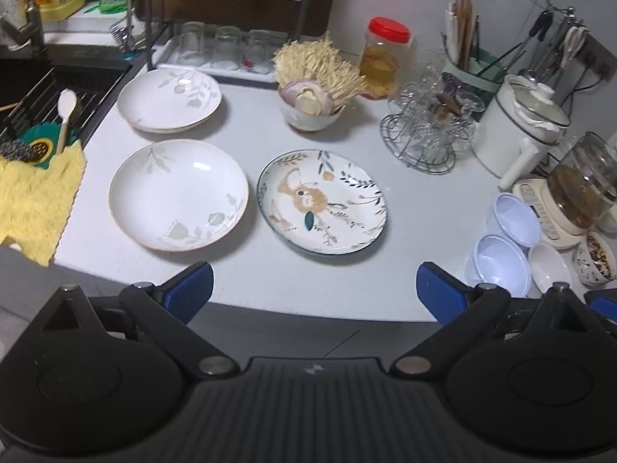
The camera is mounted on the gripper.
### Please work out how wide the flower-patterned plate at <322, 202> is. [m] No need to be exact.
0.18 m

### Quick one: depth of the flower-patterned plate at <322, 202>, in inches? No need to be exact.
19 in

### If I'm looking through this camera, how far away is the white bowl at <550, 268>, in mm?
497 mm

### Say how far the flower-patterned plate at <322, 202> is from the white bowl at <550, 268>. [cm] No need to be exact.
44 cm

